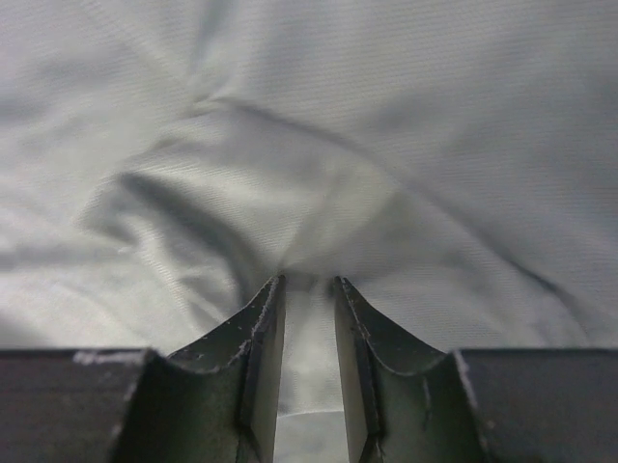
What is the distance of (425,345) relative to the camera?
8.2 cm

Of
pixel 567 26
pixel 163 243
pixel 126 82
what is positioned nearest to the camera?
pixel 567 26

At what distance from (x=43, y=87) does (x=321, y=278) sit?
4.82 inches

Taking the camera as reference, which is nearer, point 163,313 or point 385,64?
point 385,64

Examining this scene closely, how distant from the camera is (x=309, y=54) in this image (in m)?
0.115

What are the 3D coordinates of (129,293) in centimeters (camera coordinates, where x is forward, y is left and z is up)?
(17.3, 8.4, -2.7)

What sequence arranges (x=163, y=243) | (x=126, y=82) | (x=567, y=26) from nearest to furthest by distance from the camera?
(x=567, y=26) → (x=126, y=82) → (x=163, y=243)

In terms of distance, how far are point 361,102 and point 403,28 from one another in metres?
0.024

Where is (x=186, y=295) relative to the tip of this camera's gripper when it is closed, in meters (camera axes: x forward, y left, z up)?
(0.019, 0.054, -0.007)

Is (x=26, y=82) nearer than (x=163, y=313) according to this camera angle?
Yes

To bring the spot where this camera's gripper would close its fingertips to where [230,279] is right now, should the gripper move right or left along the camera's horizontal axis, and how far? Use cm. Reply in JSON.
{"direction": "left", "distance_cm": 3.4}

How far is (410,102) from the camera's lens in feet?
0.385

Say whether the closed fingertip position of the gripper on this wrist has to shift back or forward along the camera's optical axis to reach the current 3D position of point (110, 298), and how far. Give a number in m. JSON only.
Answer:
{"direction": "forward", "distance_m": 0.027}

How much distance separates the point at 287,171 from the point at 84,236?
0.314 ft

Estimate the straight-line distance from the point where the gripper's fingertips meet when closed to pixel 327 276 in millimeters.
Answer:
9

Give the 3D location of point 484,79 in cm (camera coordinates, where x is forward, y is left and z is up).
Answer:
(11.1, -5.1, 4.6)

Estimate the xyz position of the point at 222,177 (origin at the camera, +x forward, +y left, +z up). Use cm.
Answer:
(14.1, 3.4, 2.2)

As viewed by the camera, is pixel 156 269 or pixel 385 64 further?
pixel 156 269

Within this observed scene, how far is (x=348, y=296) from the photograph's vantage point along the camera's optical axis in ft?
0.391

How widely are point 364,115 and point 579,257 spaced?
9.2cm

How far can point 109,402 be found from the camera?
3.1 cm

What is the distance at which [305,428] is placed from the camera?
0.660 ft

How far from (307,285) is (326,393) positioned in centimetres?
6.3

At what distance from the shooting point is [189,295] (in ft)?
0.552

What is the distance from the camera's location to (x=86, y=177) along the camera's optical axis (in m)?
0.146

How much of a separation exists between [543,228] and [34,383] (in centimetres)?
14.4

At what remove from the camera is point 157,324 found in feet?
0.590
